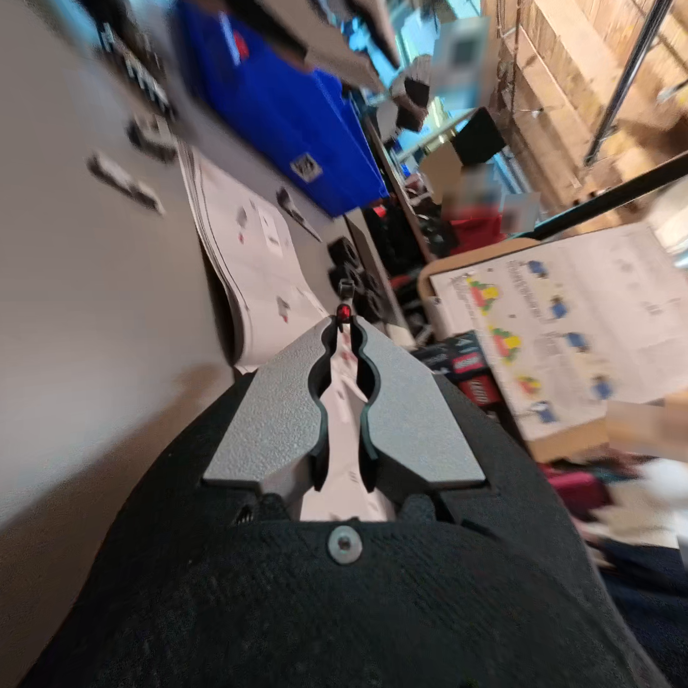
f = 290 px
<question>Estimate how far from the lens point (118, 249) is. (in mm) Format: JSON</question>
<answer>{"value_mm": 155}</answer>
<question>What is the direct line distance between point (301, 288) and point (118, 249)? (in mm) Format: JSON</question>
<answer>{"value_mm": 167}</answer>
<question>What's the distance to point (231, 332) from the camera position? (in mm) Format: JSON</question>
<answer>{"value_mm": 202}</answer>
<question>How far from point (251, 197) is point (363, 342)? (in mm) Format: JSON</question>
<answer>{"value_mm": 257}</answer>
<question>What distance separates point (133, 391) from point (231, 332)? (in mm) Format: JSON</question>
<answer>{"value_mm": 76}</answer>
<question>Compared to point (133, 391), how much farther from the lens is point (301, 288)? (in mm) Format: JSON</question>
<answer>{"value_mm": 169}</answer>
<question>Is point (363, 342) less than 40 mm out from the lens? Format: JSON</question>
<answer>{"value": false}</answer>
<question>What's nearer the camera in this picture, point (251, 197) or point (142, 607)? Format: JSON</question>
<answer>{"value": "point (142, 607)"}</answer>
